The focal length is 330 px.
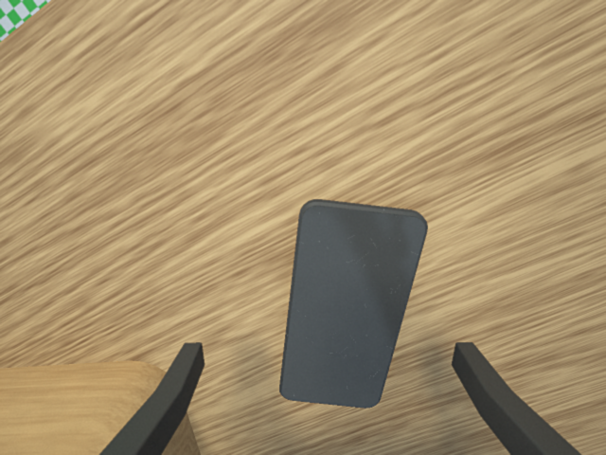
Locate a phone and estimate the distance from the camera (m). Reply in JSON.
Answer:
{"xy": [347, 300], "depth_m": 0.195}

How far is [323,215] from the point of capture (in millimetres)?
175

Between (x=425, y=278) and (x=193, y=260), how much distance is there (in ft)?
0.460

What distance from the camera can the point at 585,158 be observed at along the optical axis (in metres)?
0.169

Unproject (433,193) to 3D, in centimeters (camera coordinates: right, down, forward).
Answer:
(7.1, -1.8, 17.8)

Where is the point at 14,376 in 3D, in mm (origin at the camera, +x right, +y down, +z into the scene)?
(-198, 102, 225)

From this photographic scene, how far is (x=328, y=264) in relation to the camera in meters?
0.186

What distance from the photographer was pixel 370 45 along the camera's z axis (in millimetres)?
152

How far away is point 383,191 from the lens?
17.8 cm

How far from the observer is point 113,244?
19.4 centimetres

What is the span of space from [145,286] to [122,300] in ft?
0.065

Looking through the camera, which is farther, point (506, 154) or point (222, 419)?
point (222, 419)

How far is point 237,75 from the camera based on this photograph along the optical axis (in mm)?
158

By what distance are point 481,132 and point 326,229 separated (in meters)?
0.093

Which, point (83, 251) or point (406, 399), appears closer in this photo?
point (83, 251)

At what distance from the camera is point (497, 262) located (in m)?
0.192

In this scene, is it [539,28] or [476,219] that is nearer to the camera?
[539,28]

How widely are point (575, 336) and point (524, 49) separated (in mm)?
179
